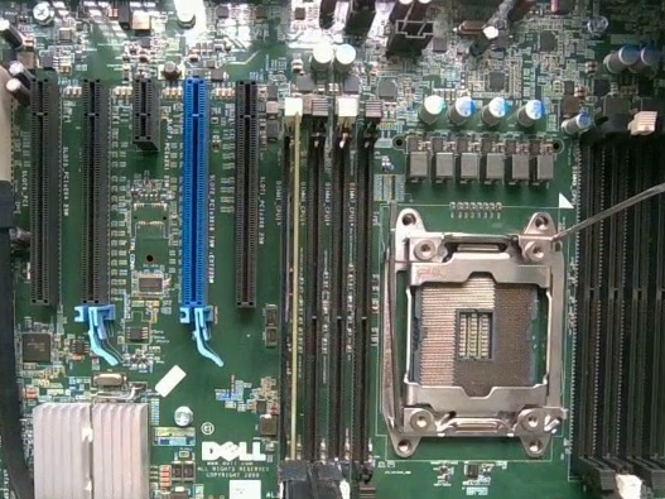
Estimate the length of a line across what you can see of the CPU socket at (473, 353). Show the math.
Physical size ~ 8.4 cm
Edge pixels: (473, 234), (473, 436)
Size in pixels = 436 - 234 = 202 px
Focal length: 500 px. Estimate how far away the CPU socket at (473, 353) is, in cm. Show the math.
Distance from the camera = focal length * physical size / size in pixels = 500 * 8.4 / 202 = 20.8 cm
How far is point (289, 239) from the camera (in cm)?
19.7
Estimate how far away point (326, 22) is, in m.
0.205
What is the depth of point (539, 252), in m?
0.205
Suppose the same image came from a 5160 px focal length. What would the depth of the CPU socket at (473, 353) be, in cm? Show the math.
Distance from the camera = focal length * physical size / size in pixels = 5160 * 8.4 / 202 = 214.6 cm
